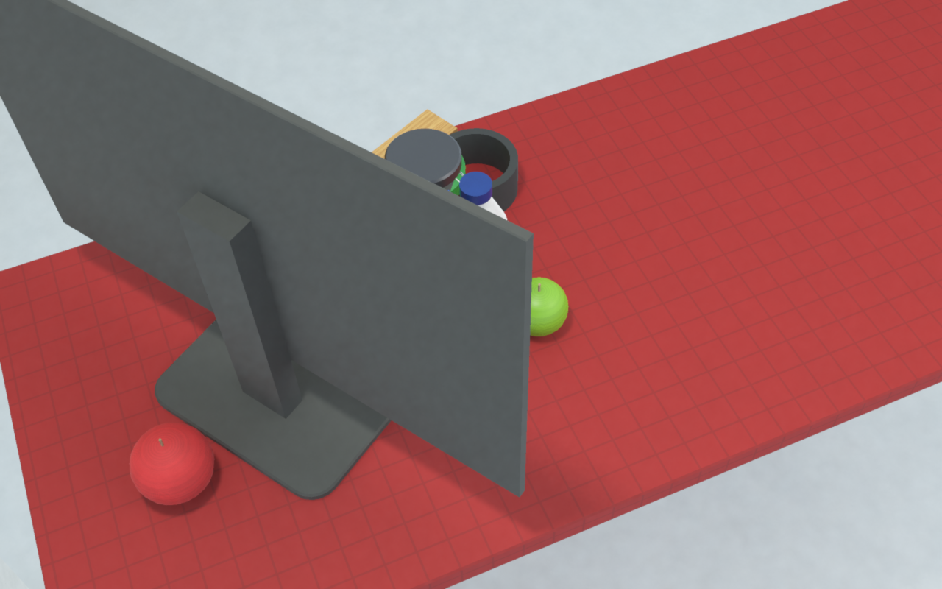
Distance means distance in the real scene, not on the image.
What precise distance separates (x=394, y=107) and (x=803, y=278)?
1375mm

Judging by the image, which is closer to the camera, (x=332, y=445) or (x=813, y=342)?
(x=332, y=445)

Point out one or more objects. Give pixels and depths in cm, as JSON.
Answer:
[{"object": "monitor", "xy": [280, 257], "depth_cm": 86.8}]

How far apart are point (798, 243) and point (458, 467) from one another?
1.475 feet

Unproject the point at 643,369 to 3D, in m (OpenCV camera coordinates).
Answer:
(0.171, 0.075, 1.088)

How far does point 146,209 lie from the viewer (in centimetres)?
96.2

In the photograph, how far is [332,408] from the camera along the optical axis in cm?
105.8

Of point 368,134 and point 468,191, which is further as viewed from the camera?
point 368,134

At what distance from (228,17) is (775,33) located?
5.074ft

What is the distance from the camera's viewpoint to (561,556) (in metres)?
1.750

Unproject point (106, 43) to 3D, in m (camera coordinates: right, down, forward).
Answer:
(-0.262, -0.180, 0.786)

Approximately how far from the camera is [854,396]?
3.492 ft

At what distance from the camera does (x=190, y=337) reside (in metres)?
1.124

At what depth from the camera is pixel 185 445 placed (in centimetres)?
97.6

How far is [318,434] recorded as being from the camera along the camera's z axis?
3.420ft

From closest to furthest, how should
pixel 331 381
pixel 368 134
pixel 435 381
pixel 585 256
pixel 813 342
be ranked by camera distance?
pixel 435 381, pixel 331 381, pixel 813 342, pixel 585 256, pixel 368 134

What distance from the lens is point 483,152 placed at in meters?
1.242

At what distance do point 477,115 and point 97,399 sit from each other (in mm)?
1405
